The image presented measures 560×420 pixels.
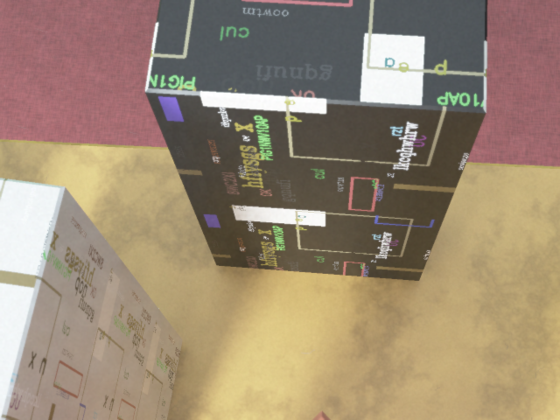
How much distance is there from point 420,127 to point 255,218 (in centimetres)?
9.9

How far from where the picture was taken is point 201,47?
0.761ft

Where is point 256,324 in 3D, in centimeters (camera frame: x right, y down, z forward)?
(-1.0, 4.9, 37.5)

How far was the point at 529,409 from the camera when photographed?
357 mm

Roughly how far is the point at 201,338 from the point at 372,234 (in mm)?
96

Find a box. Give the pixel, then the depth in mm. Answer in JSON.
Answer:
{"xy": [320, 125], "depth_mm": 238}

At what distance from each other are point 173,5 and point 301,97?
45 millimetres

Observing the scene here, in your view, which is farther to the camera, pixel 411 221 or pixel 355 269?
pixel 355 269

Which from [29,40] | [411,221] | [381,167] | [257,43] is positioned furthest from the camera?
[29,40]

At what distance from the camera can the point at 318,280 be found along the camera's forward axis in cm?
38.0

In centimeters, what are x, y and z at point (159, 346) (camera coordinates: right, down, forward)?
(-4.5, 5.1, 32.9)

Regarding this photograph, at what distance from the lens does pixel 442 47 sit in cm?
22.9

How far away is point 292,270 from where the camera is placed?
0.380 metres

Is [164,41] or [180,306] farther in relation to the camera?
[180,306]

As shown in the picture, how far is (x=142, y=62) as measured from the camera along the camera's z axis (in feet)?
4.638

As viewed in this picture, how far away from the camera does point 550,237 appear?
382 mm

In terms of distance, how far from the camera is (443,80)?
22.5cm

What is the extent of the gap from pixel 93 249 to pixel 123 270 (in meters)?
0.034
